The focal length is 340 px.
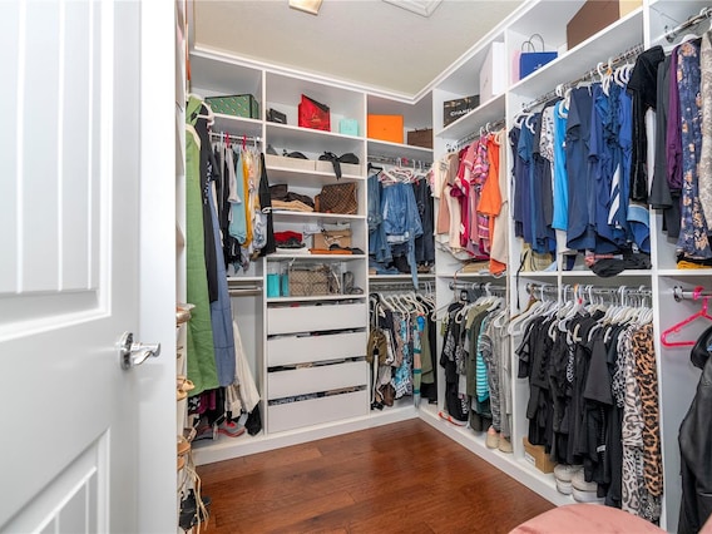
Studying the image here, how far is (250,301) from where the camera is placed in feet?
8.68

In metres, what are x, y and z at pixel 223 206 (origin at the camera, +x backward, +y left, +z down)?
(-2.02, 0.76, -0.35)

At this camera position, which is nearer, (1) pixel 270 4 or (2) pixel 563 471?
(2) pixel 563 471

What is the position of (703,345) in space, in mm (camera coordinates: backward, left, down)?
(-1107, -1192, 268)

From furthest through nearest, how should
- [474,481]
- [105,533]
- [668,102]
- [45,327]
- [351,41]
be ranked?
[351,41] > [474,481] > [668,102] > [105,533] > [45,327]

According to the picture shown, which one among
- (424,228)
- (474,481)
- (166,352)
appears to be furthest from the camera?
(424,228)

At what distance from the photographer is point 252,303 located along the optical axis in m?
2.65

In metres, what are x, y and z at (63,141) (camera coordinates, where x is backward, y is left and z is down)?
(-0.46, 0.37, -0.16)

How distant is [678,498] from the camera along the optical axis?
3.95 ft

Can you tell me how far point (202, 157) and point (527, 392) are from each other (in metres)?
2.08

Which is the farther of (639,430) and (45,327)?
(639,430)

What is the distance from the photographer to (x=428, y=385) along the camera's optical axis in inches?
106

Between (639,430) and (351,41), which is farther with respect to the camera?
(351,41)

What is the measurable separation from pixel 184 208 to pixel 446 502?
1.78m

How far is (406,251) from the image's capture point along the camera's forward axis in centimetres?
275

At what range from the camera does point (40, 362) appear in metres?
0.39

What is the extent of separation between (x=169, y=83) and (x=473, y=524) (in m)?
1.97

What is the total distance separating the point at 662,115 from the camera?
120 centimetres

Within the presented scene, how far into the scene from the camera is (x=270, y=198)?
2218 millimetres

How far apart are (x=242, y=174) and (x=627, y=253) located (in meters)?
2.10

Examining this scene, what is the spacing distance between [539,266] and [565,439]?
0.88 m

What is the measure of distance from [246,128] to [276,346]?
1.51 metres

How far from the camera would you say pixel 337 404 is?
244 centimetres
